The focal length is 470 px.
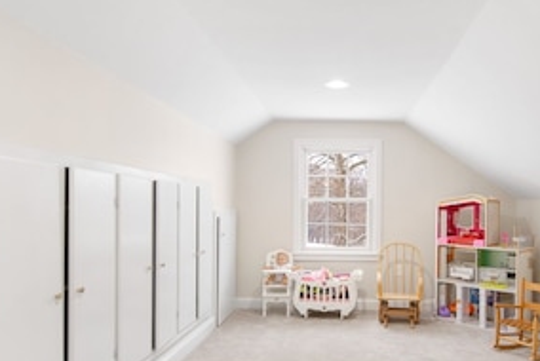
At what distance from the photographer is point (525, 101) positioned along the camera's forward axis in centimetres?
294

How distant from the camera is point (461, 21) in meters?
2.56

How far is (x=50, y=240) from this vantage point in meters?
2.21

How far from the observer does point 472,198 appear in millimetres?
4701

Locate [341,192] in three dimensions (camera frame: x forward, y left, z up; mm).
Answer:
(5893, -945, -170)

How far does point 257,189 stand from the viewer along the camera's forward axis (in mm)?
5932

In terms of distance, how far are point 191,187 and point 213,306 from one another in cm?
141

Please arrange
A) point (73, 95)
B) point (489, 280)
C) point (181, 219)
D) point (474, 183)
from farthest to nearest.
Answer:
point (474, 183)
point (489, 280)
point (181, 219)
point (73, 95)

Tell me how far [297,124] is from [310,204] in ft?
3.32

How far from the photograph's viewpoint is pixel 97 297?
2588 mm

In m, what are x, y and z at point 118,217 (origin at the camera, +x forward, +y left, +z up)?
(2.82, 0.82, -0.22)

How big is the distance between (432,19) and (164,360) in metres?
2.87

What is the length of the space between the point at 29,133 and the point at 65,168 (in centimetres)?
24

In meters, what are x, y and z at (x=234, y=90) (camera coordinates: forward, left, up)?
(4.10, 0.25, 0.74)

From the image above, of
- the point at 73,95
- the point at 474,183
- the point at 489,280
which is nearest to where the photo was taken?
the point at 73,95

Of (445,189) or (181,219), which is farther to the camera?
(445,189)

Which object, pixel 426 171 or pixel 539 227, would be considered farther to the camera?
pixel 426 171

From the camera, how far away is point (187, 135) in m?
4.12

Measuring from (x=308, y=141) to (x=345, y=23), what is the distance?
316 centimetres

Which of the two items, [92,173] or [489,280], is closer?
[92,173]

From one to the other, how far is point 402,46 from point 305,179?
302 cm

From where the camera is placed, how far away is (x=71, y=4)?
7.19ft

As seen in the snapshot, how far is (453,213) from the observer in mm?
5329
